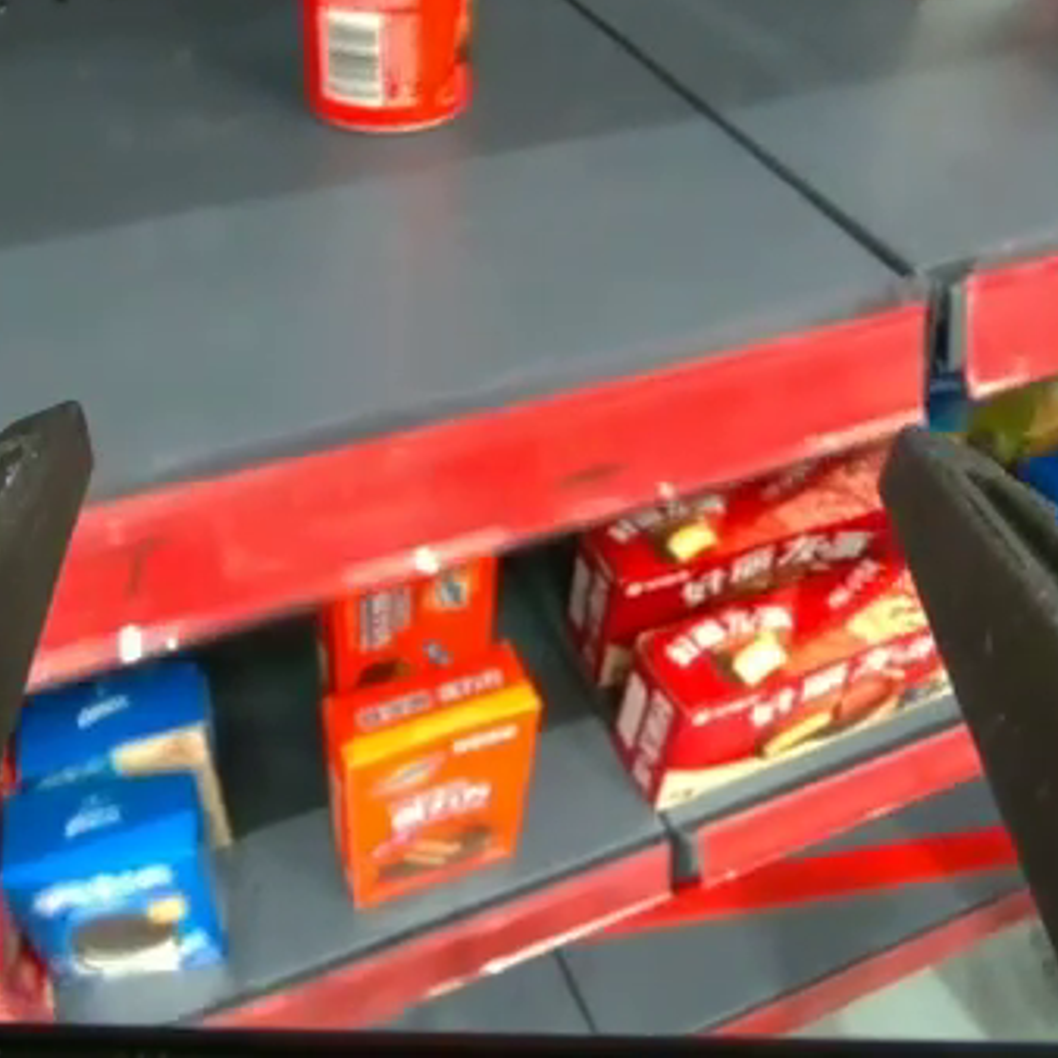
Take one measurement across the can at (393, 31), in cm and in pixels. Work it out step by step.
True size ≈ 6.0 cm
Edges: (308, 31), (471, 31)
Size in the image = 471 - 308 = 163 px
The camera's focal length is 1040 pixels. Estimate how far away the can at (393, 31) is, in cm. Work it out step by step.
Depth = focal length * true size / size in the image = 1040 * 6.0 / 163 = 38.3 cm
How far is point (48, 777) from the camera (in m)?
0.532
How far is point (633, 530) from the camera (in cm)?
66.2
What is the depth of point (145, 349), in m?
0.313
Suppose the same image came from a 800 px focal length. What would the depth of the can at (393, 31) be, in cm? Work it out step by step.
Depth = focal length * true size / size in the image = 800 * 6.0 / 163 = 29.4 cm
